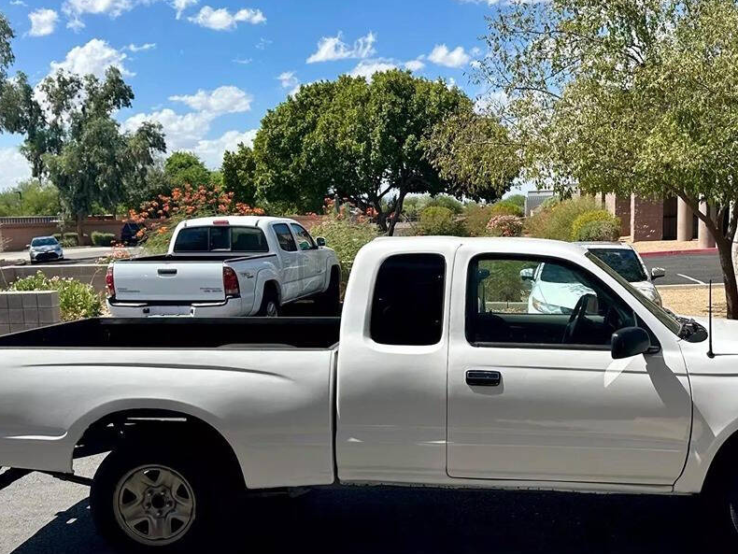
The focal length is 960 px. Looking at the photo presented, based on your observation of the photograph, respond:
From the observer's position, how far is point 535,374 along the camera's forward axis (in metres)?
5.27

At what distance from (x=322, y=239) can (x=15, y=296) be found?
7.69 metres

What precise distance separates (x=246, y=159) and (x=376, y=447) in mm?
58824

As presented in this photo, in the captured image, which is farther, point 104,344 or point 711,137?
point 711,137

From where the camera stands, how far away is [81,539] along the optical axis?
6317 mm

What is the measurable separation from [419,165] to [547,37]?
129ft

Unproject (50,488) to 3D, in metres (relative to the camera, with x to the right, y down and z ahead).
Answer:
(-2.45, 1.64, 7.58)

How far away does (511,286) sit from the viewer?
5.96 meters

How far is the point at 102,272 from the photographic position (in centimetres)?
1951

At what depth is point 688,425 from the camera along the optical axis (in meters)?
5.16

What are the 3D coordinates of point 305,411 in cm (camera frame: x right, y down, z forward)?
(-36, 76, 546)

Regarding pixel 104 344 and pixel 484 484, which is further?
pixel 104 344

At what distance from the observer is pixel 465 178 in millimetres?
19423

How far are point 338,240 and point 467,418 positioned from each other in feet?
53.5

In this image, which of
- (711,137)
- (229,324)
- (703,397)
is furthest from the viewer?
(711,137)

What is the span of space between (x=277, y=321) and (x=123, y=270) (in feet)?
20.6

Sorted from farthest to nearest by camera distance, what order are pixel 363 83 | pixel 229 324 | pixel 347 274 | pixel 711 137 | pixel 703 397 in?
pixel 363 83, pixel 347 274, pixel 711 137, pixel 229 324, pixel 703 397

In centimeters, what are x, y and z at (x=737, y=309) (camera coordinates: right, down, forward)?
(617, 54, 1555)

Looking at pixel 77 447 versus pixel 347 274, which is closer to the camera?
pixel 77 447

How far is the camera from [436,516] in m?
6.50

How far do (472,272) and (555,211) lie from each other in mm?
31488

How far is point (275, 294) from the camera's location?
14248 mm

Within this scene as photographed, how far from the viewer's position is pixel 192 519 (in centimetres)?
566
